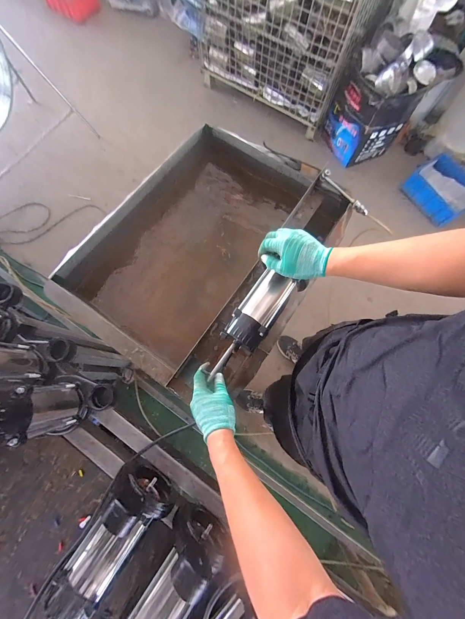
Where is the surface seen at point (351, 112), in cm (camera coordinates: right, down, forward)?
(67.9, -112.8, 139.9)

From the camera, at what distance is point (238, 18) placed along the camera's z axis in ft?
4.359

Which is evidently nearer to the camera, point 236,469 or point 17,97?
point 236,469

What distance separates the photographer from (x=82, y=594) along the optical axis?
1.302 ft

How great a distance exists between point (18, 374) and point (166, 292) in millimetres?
407

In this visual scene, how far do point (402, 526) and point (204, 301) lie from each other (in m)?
0.697

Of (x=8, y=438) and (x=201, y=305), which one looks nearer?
(x=8, y=438)

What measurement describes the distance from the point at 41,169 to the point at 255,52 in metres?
1.556

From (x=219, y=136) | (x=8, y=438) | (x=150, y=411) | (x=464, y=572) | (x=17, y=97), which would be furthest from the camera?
(x=17, y=97)

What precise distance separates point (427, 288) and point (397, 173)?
1737 mm

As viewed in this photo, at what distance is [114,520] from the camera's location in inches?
14.41

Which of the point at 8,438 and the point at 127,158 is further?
the point at 127,158

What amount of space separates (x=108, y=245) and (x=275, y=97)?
1.567m

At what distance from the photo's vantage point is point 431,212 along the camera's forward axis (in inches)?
59.83

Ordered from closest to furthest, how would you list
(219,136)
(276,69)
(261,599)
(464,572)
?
(464,572)
(261,599)
(219,136)
(276,69)

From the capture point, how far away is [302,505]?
3.328ft

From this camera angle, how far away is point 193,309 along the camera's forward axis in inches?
31.27

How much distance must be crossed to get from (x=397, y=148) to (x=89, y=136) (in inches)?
83.53

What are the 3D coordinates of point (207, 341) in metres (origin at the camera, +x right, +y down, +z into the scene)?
(-0.062, 0.079, 0.610)

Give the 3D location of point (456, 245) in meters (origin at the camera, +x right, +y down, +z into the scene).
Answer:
(0.309, -0.088, 0.339)

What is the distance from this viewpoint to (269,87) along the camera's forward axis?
5.116ft

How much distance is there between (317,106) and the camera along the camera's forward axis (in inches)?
59.35

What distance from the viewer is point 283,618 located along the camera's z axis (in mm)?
266
